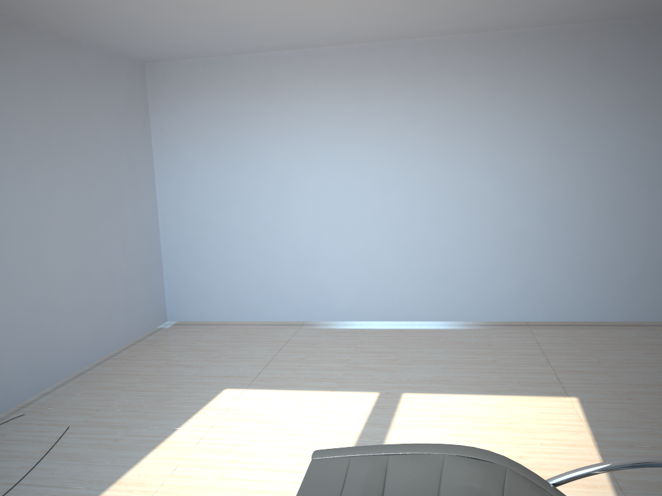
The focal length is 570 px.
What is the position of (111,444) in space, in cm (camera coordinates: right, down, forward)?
(-139, 125, 363)

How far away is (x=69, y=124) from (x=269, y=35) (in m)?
1.94

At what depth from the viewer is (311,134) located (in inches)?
238

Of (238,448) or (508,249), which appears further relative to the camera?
(508,249)

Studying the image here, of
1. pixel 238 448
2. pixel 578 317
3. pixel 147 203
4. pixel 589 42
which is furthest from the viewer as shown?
pixel 147 203

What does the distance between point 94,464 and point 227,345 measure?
2368 mm

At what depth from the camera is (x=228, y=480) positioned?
3.13 m

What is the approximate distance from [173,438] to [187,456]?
0.30 metres

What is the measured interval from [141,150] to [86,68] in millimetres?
1129

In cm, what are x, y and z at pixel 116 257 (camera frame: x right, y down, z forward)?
(-210, 9, 563)

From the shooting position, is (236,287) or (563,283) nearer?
(563,283)

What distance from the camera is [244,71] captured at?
6.08 meters

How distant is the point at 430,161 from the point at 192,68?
274cm

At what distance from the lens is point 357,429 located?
145 inches

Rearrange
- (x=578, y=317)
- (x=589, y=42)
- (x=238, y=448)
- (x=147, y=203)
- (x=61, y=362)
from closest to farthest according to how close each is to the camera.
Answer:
(x=238, y=448), (x=61, y=362), (x=589, y=42), (x=578, y=317), (x=147, y=203)

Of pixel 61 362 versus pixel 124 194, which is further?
pixel 124 194

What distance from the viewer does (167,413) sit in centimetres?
408

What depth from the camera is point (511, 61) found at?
5.58 m

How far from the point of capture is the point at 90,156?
5.25 m

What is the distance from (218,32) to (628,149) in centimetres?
400

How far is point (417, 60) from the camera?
18.8 feet

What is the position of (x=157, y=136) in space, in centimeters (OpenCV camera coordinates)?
(-192, -124, 636)

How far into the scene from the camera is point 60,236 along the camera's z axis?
15.8ft
